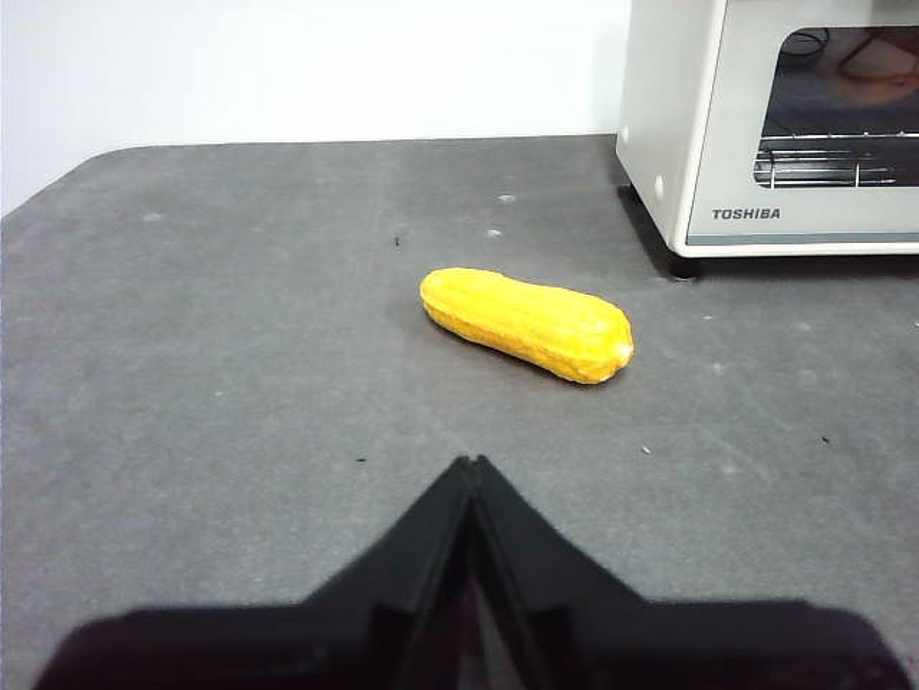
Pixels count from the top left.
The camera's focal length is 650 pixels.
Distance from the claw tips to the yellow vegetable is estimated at 8.5 inches.
